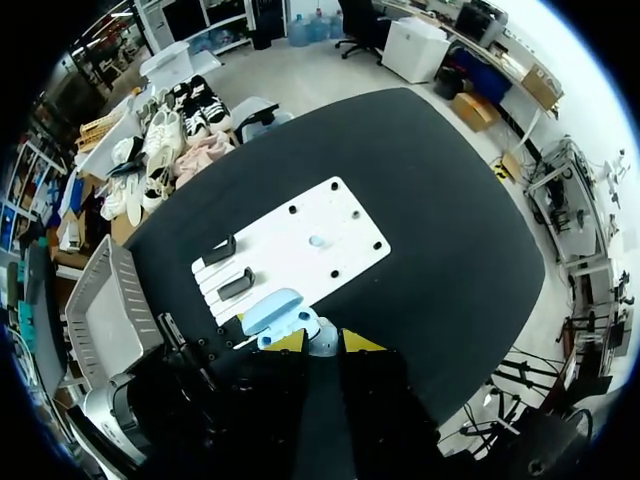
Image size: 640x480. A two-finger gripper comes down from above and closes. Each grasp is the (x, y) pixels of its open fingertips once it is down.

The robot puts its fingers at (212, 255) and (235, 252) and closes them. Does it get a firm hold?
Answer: No

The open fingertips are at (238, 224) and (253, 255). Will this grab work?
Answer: No

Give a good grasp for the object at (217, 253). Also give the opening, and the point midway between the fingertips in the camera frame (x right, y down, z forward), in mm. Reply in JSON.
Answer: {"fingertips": [[218, 243], [229, 265]], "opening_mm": 42, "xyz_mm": [-159, 4, 308]}

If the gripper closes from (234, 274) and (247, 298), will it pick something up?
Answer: Yes

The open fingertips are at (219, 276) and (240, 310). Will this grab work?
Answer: Yes

